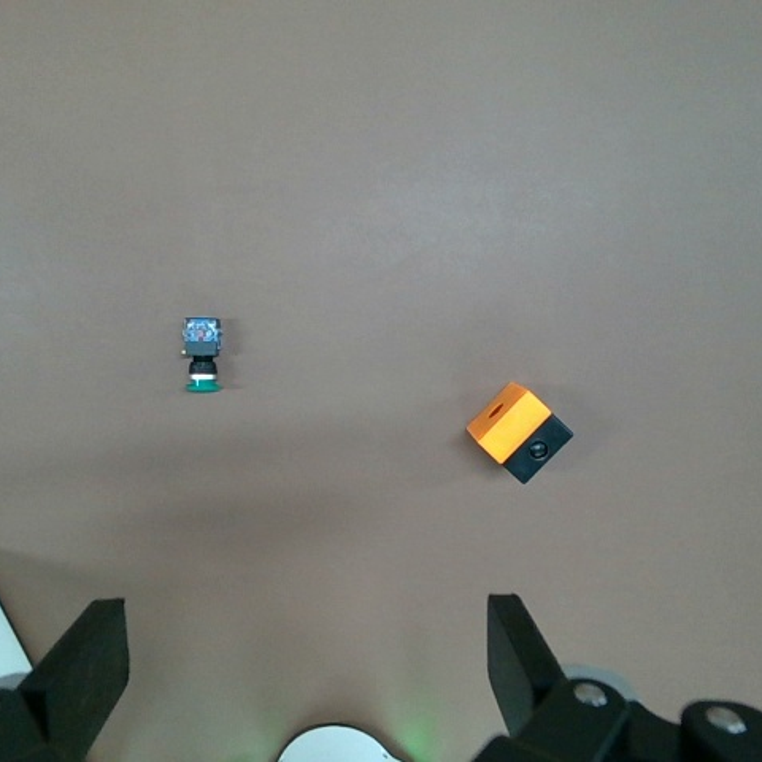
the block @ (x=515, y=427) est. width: 9 centimeters.
